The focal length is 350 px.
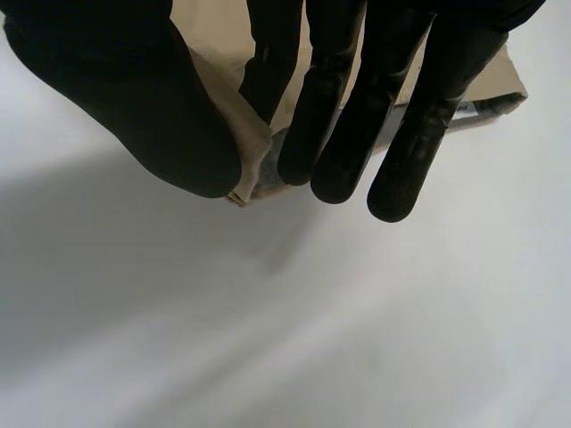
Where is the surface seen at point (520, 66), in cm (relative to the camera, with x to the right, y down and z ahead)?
(27.2, -16.5, 39.7)

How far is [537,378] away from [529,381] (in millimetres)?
11

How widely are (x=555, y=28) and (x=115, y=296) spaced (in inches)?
24.01

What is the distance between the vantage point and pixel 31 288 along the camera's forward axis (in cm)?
15.2

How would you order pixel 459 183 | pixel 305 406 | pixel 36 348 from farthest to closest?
pixel 459 183 > pixel 305 406 > pixel 36 348

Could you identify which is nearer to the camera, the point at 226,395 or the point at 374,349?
the point at 226,395

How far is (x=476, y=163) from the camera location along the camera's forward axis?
31.2 centimetres

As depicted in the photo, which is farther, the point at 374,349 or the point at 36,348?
the point at 374,349

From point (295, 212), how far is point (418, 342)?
0.121m

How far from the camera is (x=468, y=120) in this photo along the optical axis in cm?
31.9

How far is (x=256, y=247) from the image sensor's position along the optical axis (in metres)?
0.199

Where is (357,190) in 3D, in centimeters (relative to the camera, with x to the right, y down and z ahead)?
(5.1, -1.4, 23.9)

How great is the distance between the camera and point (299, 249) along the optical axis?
210mm

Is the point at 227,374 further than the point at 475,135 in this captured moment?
No

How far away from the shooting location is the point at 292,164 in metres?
0.136

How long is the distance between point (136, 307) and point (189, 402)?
0.052 metres

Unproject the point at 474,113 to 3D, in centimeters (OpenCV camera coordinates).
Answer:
(17.7, -9.0, 32.2)

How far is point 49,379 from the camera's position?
14.7 cm

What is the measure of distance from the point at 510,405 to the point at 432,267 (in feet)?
0.389

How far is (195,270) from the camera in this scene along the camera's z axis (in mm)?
182

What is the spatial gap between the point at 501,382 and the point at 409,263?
11.8 centimetres

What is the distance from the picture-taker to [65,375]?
150mm

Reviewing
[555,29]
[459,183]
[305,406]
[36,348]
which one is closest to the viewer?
[36,348]
